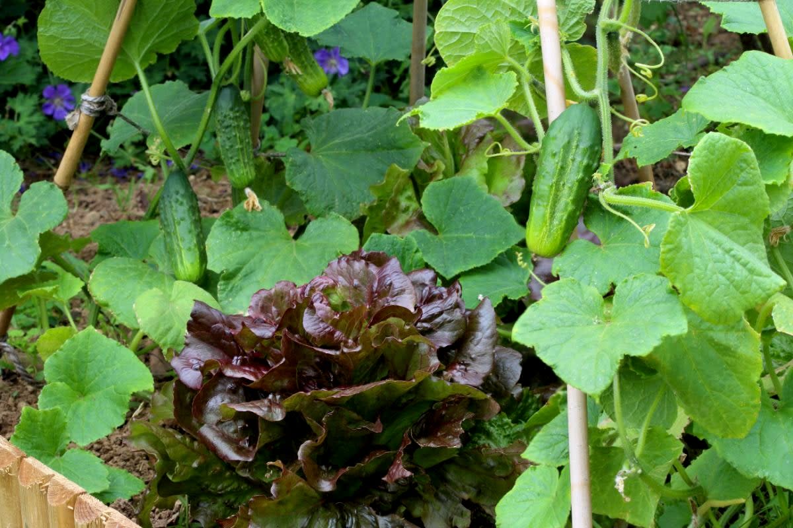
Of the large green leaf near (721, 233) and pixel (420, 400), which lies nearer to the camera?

large green leaf near (721, 233)

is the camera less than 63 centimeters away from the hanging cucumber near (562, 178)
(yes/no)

No.

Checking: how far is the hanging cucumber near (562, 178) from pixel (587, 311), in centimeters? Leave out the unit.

13.9

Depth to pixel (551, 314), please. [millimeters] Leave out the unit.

1018

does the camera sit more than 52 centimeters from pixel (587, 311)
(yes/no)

Yes.

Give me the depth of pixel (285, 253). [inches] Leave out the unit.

57.6

